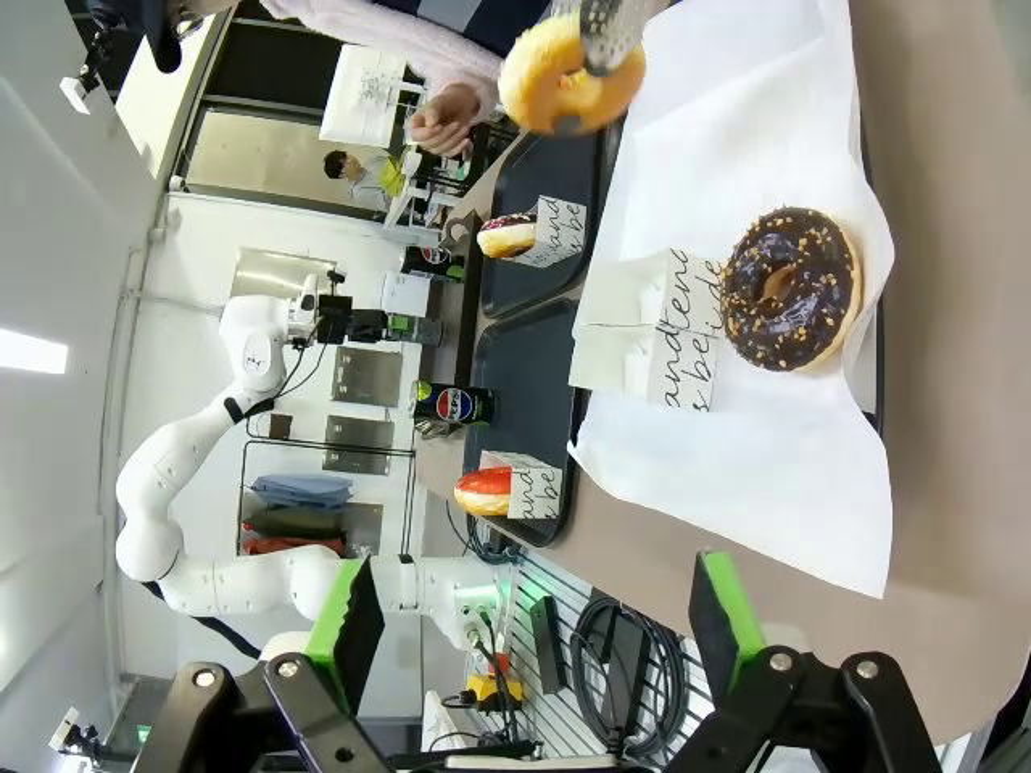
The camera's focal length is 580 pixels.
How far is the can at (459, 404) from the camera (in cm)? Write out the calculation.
Actual size ~ 10.9 cm
Edge pixels: (413, 399), (493, 408)
Apparent size = sqrt((493 - 413)**2 + (408 - 399)**2) = 81 px
Depth = focal length * actual size / apparent size = 580 * 10.9 / 81 = 78.0 cm
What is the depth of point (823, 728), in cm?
8.2
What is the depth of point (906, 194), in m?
0.26
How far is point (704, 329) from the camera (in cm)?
37.3
